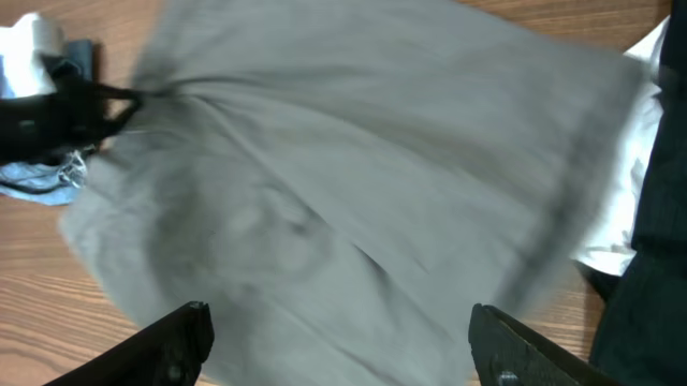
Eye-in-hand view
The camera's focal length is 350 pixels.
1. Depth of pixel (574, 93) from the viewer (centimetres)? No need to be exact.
It's 30 centimetres away.
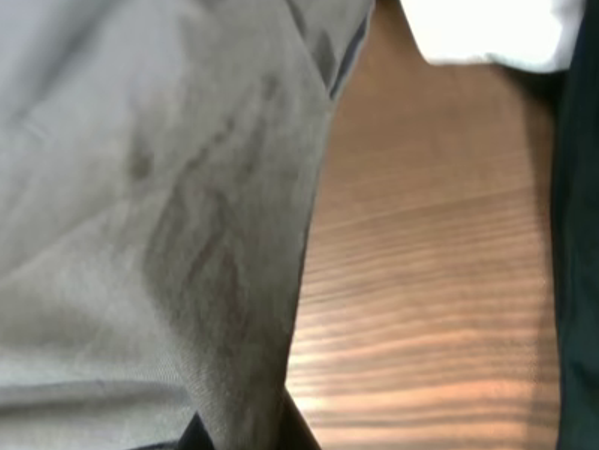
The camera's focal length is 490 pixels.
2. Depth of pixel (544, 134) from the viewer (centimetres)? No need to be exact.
It's 23 centimetres away.
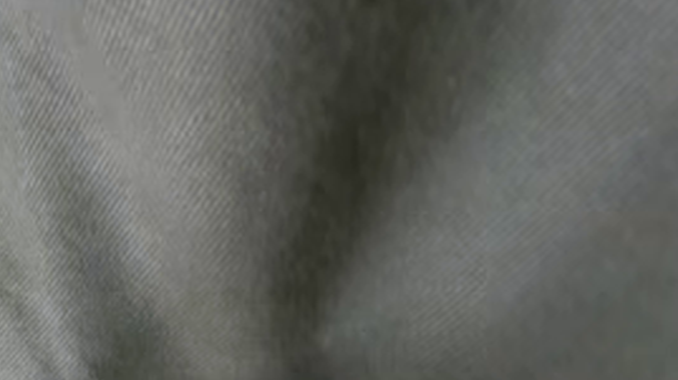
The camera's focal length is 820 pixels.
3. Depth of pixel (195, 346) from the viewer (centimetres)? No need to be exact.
It's 9 centimetres away.
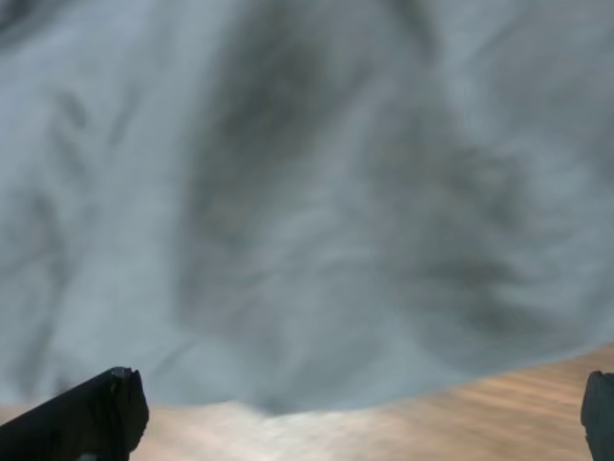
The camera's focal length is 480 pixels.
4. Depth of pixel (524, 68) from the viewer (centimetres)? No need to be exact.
It's 15 centimetres away.
